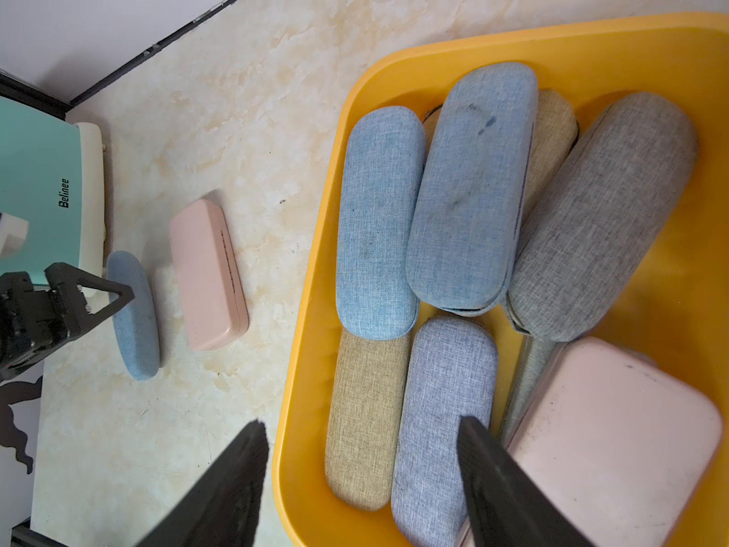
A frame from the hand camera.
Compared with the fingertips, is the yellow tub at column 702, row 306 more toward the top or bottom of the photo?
The yellow tub at column 702, row 306 is nearer the top of the photo than the fingertips.
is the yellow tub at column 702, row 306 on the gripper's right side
Yep.
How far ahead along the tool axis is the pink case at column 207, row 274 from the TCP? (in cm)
24.8 cm more.
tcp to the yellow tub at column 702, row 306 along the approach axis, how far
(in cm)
Roughly 8.5 cm ahead of the tips.
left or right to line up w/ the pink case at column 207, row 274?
Left, I think.
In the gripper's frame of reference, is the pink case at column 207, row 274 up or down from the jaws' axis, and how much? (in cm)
Go 7.9 cm down.
